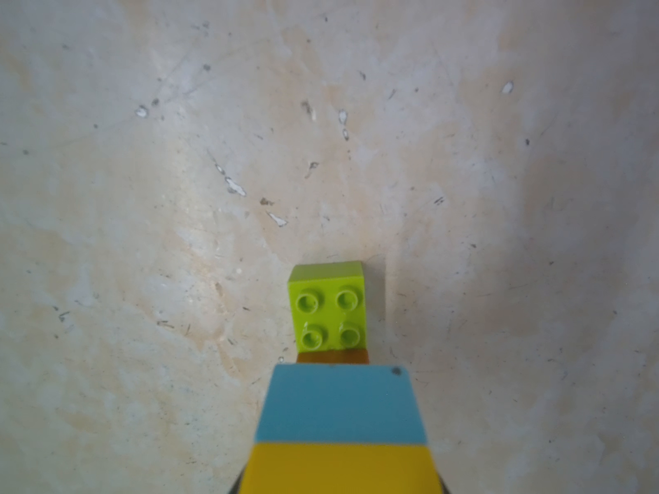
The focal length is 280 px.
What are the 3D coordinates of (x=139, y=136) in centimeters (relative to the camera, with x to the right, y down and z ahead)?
(-7.4, -4.0, 11.4)

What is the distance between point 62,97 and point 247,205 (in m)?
0.075

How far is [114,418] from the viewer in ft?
0.512

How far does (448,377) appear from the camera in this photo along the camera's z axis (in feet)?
0.487

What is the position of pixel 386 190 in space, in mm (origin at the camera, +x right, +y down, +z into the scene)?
(25, -22, 119)

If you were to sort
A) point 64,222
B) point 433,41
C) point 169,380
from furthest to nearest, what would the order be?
point 169,380 > point 64,222 > point 433,41

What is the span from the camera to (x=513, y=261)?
12.9cm

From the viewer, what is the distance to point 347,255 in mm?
127

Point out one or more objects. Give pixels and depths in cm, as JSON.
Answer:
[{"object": "yellow brick", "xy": [340, 468], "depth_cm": 5.3}]

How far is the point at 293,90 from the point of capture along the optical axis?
0.355 feet

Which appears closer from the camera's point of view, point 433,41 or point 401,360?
point 433,41

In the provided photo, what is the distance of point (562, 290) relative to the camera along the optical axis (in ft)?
0.439

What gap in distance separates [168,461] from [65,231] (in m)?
0.134

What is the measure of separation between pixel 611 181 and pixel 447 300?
0.086 meters

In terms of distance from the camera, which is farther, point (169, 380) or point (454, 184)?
point (169, 380)

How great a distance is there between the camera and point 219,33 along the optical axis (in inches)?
4.08

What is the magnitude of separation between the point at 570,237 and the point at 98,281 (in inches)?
8.70

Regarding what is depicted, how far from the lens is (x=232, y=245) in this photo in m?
0.126
